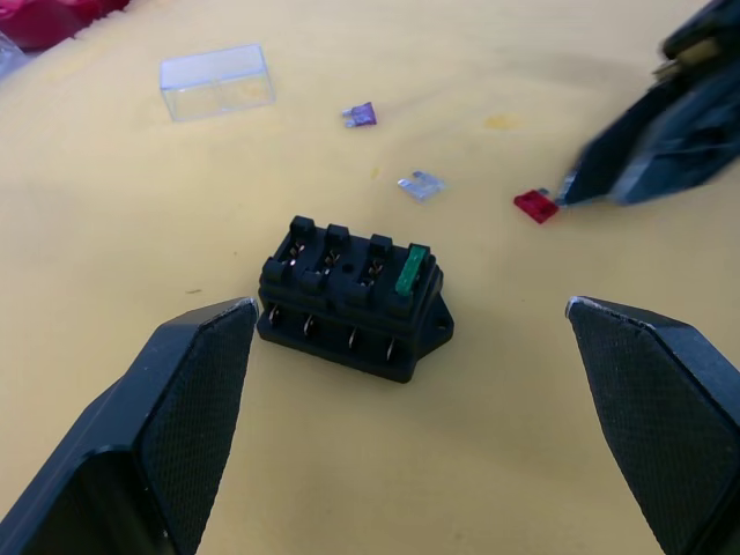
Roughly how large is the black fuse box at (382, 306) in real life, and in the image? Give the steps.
Actual span ~ 7.5 cm
Endpoints: (260, 276), (453, 324)
Span in pixels = sqrt((453 - 260)**2 + (324 - 276)**2) = 199 px
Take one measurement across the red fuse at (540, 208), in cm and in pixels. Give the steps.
Actual span ~ 1.7 cm
Endpoints: (523, 194), (550, 216)
Span in pixels = sqrt((550 - 523)**2 + (216 - 194)**2) = 35 px
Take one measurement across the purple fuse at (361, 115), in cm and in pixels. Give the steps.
Actual span ~ 1.8 cm
Endpoints: (346, 119), (374, 112)
Span in pixels = sqrt((374 - 346)**2 + (119 - 112)**2) = 29 px
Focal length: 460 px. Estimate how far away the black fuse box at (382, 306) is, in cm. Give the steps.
Depth = focal length * actual span / span in pixels = 460 * 7.5 / 199 = 17.3 cm
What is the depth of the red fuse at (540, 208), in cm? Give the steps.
Depth = focal length * actual span / span in pixels = 460 * 1.7 / 35 = 22.3 cm
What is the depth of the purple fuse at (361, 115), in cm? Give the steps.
Depth = focal length * actual span / span in pixels = 460 * 1.8 / 29 = 28.6 cm
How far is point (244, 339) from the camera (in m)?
0.095
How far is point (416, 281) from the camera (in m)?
0.162
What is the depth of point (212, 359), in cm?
7.6
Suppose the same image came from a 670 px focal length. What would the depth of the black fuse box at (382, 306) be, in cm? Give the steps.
Depth = focal length * actual span / span in pixels = 670 * 7.5 / 199 = 25.3 cm
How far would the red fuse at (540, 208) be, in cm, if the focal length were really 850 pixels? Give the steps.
Depth = focal length * actual span / span in pixels = 850 * 1.7 / 35 = 41.3 cm
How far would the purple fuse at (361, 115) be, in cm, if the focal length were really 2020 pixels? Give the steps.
Depth = focal length * actual span / span in pixels = 2020 * 1.8 / 29 = 125.4 cm
